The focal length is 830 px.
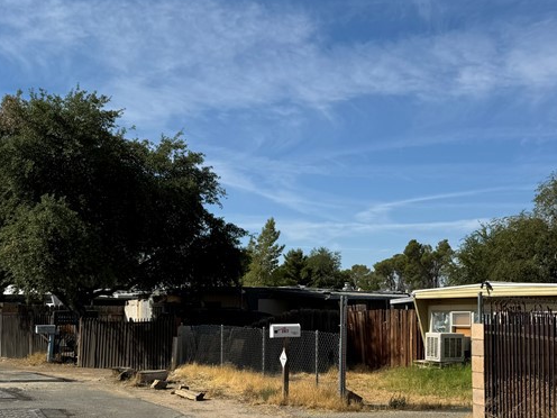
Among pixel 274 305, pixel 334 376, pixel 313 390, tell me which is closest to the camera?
pixel 313 390

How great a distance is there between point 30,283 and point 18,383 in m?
6.09

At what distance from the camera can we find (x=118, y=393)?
781 inches

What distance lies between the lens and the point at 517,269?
45.2 m

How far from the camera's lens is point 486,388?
11.1 m

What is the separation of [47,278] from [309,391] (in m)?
13.0

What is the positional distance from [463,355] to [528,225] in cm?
2258

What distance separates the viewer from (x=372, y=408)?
680 inches

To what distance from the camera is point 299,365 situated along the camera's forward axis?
23.1 metres

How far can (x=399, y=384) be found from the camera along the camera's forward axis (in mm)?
22650

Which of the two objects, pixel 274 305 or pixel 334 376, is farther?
pixel 274 305

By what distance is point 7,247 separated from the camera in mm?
27762

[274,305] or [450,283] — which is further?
[450,283]

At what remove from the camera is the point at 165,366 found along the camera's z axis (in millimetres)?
28892

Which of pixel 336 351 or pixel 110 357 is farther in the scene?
pixel 110 357

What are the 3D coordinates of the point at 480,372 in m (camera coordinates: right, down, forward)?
(2.84, 2.31, 11.39)

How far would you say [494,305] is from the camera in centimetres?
2494

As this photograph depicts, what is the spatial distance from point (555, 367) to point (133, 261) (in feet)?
81.5

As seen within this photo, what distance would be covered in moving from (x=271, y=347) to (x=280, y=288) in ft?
56.9

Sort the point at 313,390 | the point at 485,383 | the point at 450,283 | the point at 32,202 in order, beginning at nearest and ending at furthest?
the point at 485,383 → the point at 313,390 → the point at 32,202 → the point at 450,283

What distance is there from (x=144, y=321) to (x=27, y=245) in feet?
17.5

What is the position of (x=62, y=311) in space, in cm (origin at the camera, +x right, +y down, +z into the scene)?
(-850, 412, 3388)

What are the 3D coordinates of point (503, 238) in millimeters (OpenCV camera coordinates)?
(13133, 1726, 47399)
